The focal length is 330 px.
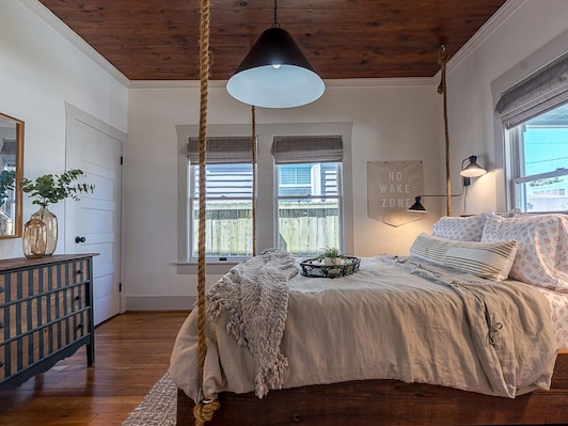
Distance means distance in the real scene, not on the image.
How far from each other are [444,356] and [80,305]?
248 cm

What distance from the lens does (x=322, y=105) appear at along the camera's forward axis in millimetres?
4082

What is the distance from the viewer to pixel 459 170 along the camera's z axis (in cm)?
355

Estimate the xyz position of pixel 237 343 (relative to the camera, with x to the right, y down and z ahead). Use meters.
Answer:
(-0.19, 0.54, 1.38)

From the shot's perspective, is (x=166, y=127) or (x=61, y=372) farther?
(x=166, y=127)

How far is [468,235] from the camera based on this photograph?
7.39ft

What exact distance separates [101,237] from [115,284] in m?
0.63

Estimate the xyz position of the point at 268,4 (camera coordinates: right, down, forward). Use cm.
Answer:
(-12, -170, 270)

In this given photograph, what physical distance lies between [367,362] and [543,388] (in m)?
0.77

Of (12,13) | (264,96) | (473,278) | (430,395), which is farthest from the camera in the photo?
(12,13)

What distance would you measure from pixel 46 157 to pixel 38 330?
152 centimetres

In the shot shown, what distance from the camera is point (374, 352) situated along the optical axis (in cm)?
139

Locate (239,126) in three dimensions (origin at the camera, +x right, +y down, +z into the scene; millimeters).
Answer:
(-542, -1070, 4098)

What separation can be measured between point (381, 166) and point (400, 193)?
1.36 ft

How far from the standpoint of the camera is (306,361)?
138cm

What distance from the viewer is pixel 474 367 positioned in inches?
54.1

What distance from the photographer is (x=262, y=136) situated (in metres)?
4.10

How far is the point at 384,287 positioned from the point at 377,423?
58cm

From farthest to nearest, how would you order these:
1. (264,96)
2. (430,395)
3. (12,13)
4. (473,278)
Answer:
(12,13)
(264,96)
(473,278)
(430,395)

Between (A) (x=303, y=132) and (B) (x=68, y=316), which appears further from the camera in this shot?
(A) (x=303, y=132)

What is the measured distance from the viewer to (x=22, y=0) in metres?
2.62

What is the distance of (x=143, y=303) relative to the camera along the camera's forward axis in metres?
4.09

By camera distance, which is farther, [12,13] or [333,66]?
[333,66]
